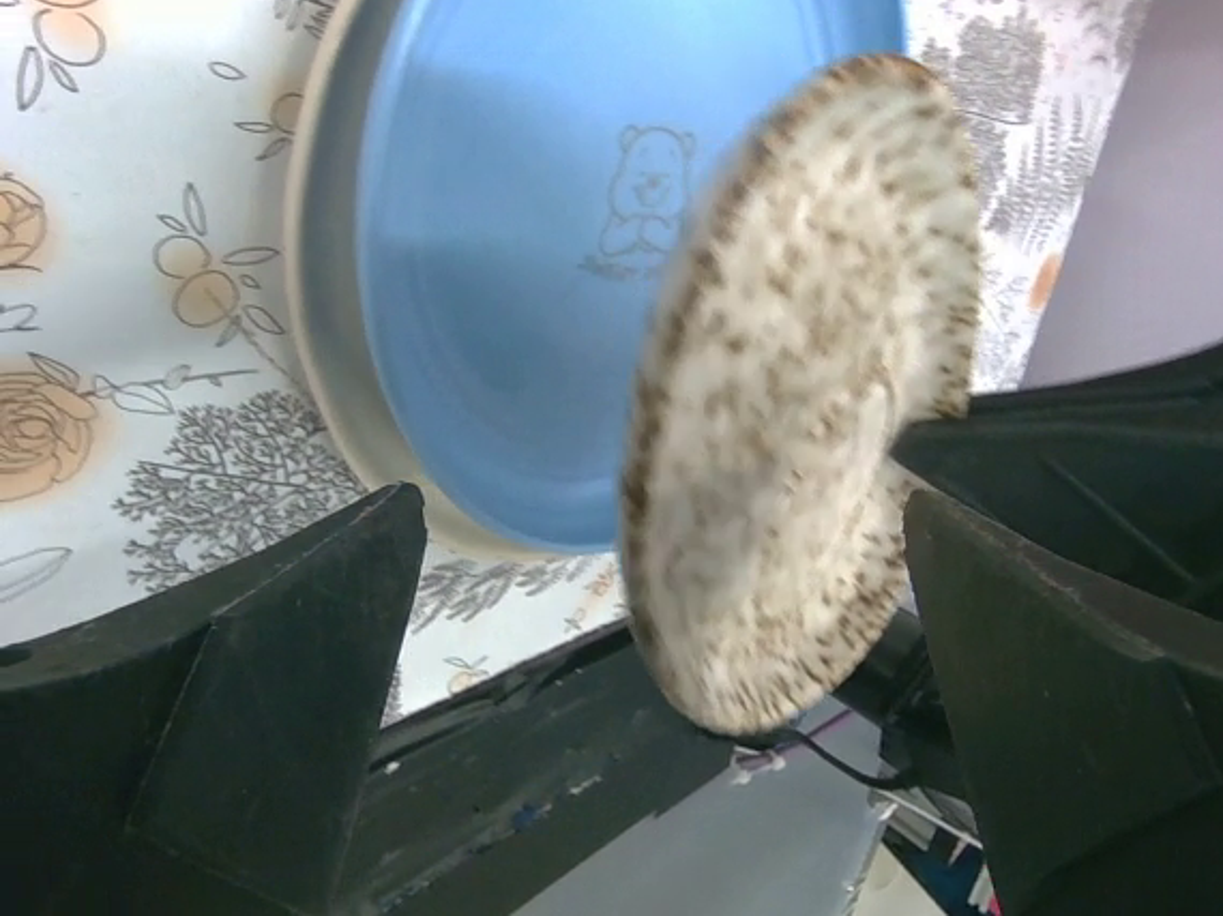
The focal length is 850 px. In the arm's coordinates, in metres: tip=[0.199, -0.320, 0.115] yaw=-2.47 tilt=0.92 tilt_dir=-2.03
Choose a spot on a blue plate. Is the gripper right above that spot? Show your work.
Blue plate: at (593, 37)
Going straight down, the gripper lands at: (662, 510)
Offset right in the image ≈ 0.065 m, after correcting for the viewing angle (in raw pixels, the point is left of the landing spot)
Offset up in the image ≈ 0.066 m
Image right, in the arm's axes = (cos(yaw), sin(yaw)) = (cos(-2.47), sin(-2.47)) = (-0.783, -0.622)
Image up, in the arm's axes = (-sin(yaw), cos(yaw)) = (0.622, -0.783)
Move = offset right × image right + offset up × image up = 0.065 × (-0.783, -0.622) + 0.066 × (0.622, -0.783) = (-0.010, -0.092) m
Goal = tip + move = (0.199, -0.320) + (-0.010, -0.092) = (0.189, -0.412) m
Length of the move = √((-0.010)² + (-0.092)²) = 0.093 m
Lined up (within 0.02 m)? 0.093 ≥ 0.02, so no
